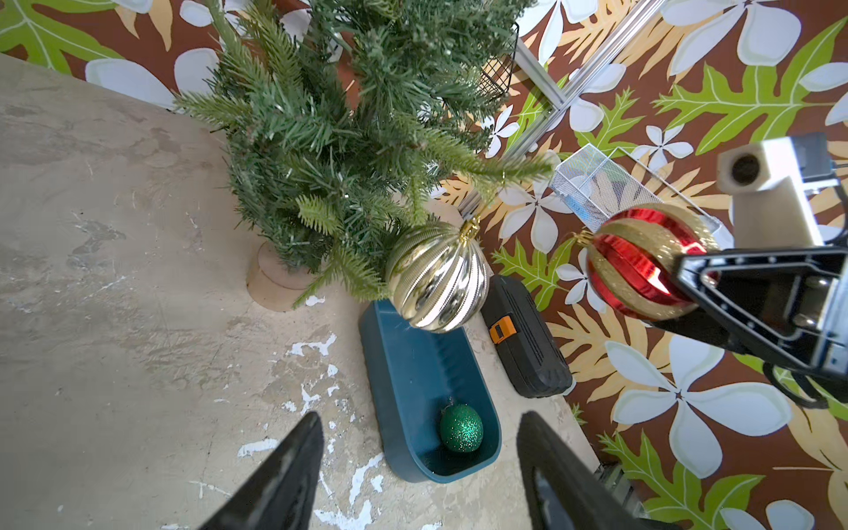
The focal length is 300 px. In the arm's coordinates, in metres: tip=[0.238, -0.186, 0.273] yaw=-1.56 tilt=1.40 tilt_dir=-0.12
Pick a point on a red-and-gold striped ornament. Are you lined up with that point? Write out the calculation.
Red-and-gold striped ornament: at (649, 234)
Spot straight below the gripper: below the image
Offset right in the image: about 0.117 m
Offset up in the image: about 0.111 m
Image right, in the arm's axes = (cos(yaw), sin(yaw)) = (cos(-1.56), sin(-1.56)) = (0.011, -1.000)
Image up, in the arm's axes = (-sin(yaw), cos(yaw)) = (1.000, 0.011)
Move = offset right * image right + offset up * image up = 0.117 * (0.011, -1.000) + 0.111 * (1.000, 0.011) = (0.112, -0.116) m
Target = tip + move = (0.238, -0.186) + (0.112, -0.116) = (0.350, -0.302) m
Length of the move = sqrt(0.112^2 + (-0.116)^2) = 0.161 m
Lined up (within 0.02 m)? 0.161 >= 0.02, so no
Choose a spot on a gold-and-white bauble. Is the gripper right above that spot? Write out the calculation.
Gold-and-white bauble: at (437, 278)
Spot straight below the gripper: below the image
Offset right in the image: about 0.024 m
Offset up in the image: about 0.098 m
Image right, in the arm's axes = (cos(yaw), sin(yaw)) = (cos(-1.56), sin(-1.56)) = (0.011, -1.000)
Image up, in the arm's axes = (-sin(yaw), cos(yaw)) = (1.000, 0.011)
Move = offset right * image right + offset up * image up = 0.024 * (0.011, -1.000) + 0.098 * (1.000, 0.011) = (0.098, -0.023) m
Target = tip + move = (0.238, -0.186) + (0.098, -0.023) = (0.336, -0.209) m
Length of the move = sqrt(0.098^2 + (-0.023)^2) = 0.101 m
Lined up (within 0.02 m)? 0.101 >= 0.02, so no
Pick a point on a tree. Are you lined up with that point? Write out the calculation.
Tree: at (325, 162)
Spot straight below the gripper: below the image
Offset right in the image: about -0.065 m
Offset up in the image: about 0.161 m
Image right, in the arm's axes = (cos(yaw), sin(yaw)) = (cos(-1.56), sin(-1.56)) = (0.011, -1.000)
Image up, in the arm's axes = (-sin(yaw), cos(yaw)) = (1.000, 0.011)
Move = offset right * image right + offset up * image up = -0.065 * (0.011, -1.000) + 0.161 * (1.000, 0.011) = (0.160, 0.067) m
Target = tip + move = (0.238, -0.186) + (0.160, 0.067) = (0.398, -0.119) m
Length of the move = sqrt(0.160^2 + 0.067^2) = 0.173 m
Lined up (within 0.02 m)? 0.173 >= 0.02, so no
